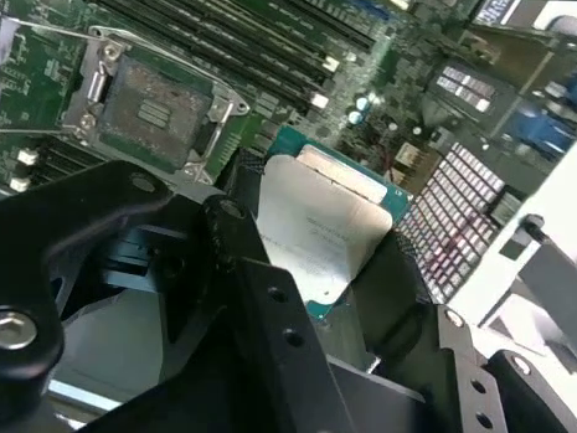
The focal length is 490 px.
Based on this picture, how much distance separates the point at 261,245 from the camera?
0.107m

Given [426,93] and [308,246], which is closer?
[308,246]

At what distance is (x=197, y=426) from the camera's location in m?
0.066

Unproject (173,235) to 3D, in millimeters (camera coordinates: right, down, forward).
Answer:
(-25, 4, 107)

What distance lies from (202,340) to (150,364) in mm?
186

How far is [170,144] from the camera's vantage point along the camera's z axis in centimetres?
32.0

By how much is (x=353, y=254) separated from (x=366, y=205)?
17 millimetres

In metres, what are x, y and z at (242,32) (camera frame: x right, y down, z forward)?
(-0.027, -0.108, 0.294)

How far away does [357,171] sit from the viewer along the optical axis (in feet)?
0.481

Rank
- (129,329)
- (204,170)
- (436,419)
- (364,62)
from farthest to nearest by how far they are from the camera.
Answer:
(204,170) → (364,62) → (129,329) → (436,419)

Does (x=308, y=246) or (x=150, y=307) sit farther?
(x=150, y=307)

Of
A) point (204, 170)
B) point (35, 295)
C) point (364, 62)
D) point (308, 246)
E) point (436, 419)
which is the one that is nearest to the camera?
point (35, 295)

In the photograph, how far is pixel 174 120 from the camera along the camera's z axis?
0.314 metres

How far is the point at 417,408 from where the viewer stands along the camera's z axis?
0.299 ft

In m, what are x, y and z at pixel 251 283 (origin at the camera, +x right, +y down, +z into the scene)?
(-0.007, 0.012, 0.088)

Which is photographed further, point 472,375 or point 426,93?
point 426,93

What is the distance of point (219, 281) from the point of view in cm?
9.6

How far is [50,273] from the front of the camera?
0.260 ft

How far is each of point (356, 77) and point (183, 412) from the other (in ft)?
0.892

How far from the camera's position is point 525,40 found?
220 millimetres

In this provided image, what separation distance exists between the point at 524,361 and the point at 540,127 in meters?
0.116

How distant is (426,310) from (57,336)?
0.090 meters

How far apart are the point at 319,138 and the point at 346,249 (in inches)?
7.06
